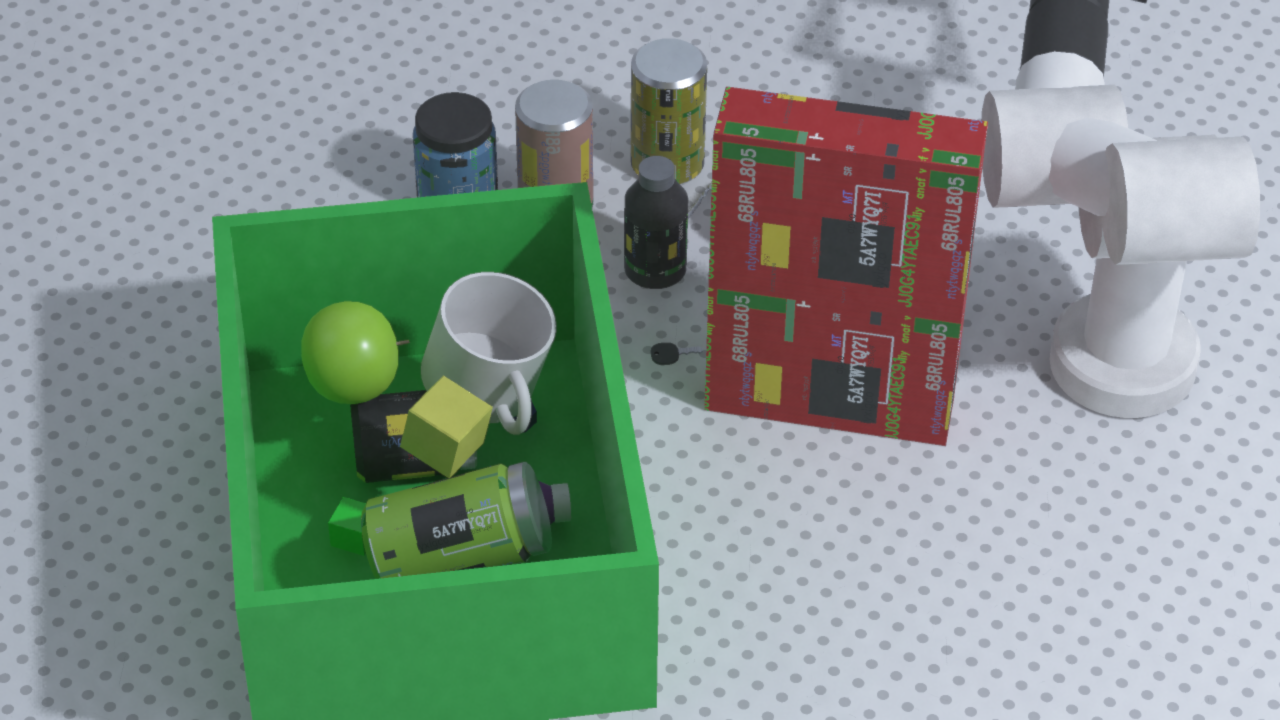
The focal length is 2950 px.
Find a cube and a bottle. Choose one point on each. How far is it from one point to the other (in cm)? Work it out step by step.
Cube: pixel (446, 426), depth: about 221.6 cm
Bottle: pixel (655, 226), depth: about 247.4 cm
Gap in the image plane: about 22.6 cm
Depth gap = 247.4 - 221.6 = 25.8 cm
Distance = sqrt(gap in the image plane^2 + depth gap^2) = sqrt(22.6^2 + 25.8^2) = 34.3 cm
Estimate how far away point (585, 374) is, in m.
2.41
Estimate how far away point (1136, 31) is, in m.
2.77
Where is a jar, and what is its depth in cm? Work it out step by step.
Location: (454, 146)
Edge pixels: (413, 146), (495, 140)
Size in the image = sqrt((495 - 413)^2 + (146 - 140)^2) = 82 px
Actual size: about 7.0 cm
Distance from the camera = focal length * actual size / size in the image = 2950 * 7.0 / 82 = 251.8 cm
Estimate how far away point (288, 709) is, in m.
2.16
